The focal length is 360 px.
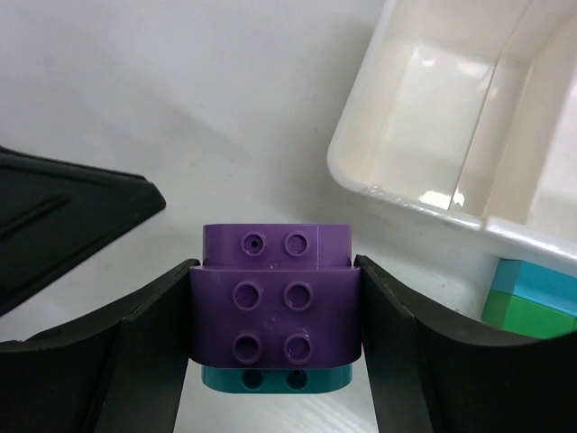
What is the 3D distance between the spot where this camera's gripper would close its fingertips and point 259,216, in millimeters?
103

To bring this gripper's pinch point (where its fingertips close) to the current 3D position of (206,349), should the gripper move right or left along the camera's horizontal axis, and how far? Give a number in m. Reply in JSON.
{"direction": "left", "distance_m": 0.022}

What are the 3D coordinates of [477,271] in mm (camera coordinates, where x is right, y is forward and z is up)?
(116, 219, -33)

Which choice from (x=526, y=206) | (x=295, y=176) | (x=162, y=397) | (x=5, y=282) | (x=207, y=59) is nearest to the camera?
(x=162, y=397)

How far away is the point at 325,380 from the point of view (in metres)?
0.120

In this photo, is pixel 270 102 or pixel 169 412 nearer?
pixel 169 412

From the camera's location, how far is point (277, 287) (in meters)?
0.114

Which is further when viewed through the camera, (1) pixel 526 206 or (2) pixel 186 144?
(2) pixel 186 144

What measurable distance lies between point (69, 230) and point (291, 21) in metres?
0.217

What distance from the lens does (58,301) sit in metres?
0.268

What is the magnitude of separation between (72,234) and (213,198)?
12.7 centimetres

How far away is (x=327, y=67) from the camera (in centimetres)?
25.3

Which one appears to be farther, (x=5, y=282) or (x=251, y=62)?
(x=251, y=62)

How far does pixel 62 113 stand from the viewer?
289 mm

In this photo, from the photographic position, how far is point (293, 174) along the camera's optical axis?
0.248m

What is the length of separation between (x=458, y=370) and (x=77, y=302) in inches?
11.12

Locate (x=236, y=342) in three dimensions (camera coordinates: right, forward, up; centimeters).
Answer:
(-1.7, 11.1, -3.8)

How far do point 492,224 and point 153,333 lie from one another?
0.123m

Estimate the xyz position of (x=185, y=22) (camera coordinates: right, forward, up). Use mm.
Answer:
(-83, 280, 156)

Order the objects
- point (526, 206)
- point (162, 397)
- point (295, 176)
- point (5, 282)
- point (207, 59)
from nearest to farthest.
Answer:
point (162, 397) < point (5, 282) < point (526, 206) < point (295, 176) < point (207, 59)

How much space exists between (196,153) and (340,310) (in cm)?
18.7

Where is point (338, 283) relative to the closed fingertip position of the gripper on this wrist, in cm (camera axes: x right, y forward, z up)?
(2.1, -3.3, -0.2)

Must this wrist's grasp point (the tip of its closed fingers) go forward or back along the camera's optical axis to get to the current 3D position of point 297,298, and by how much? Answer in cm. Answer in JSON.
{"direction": "back", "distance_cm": 3.4}

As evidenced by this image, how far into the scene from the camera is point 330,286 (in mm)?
116

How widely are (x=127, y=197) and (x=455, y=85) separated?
213 mm

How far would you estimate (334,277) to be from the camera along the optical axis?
11.6 cm

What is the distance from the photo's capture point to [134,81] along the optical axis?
11.05 inches
